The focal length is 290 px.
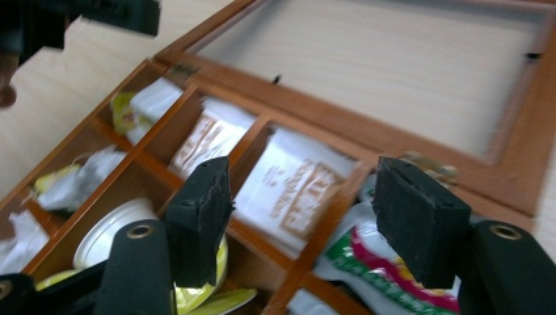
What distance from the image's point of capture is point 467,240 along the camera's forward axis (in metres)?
0.065

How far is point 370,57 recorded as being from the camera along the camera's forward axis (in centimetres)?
23.5

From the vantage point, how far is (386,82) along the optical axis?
0.719 ft

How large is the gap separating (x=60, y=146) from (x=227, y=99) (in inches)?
5.16

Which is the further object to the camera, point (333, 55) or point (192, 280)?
point (333, 55)

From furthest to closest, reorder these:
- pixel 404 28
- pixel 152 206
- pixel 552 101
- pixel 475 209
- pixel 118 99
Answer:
pixel 404 28 → pixel 118 99 → pixel 152 206 → pixel 552 101 → pixel 475 209

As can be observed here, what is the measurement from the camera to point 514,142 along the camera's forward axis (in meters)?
0.131

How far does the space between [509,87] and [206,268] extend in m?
0.225

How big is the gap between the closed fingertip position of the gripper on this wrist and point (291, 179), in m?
0.041

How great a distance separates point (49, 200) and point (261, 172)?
135 millimetres

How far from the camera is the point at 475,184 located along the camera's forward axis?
0.120 m

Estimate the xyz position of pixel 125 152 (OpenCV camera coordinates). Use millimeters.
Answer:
(-99, -3, 185)

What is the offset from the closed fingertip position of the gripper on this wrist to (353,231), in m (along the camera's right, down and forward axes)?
(0.026, 0.027, 0.018)

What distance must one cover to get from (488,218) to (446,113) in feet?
0.344

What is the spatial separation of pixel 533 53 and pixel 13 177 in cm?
43.2

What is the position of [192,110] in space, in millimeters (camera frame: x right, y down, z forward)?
(-59, -32, 196)

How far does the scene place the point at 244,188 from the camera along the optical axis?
156 millimetres

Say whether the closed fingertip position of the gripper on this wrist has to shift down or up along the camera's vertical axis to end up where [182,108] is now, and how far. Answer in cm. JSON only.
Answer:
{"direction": "up", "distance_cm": 3.9}

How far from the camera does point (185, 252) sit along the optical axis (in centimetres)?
6.9

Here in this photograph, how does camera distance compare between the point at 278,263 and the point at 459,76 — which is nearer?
the point at 278,263

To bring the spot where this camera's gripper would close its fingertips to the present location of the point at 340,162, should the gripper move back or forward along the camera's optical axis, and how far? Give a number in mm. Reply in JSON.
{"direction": "forward", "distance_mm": 31}

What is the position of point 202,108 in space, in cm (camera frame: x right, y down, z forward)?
(-5.3, -3.4, 20.0)

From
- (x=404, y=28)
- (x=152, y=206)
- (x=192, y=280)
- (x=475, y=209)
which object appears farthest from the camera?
(x=404, y=28)

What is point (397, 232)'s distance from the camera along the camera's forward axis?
0.080 m

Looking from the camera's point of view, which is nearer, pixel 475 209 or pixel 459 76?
pixel 475 209

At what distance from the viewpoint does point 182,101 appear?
190mm

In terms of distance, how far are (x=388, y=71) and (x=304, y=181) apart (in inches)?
5.12
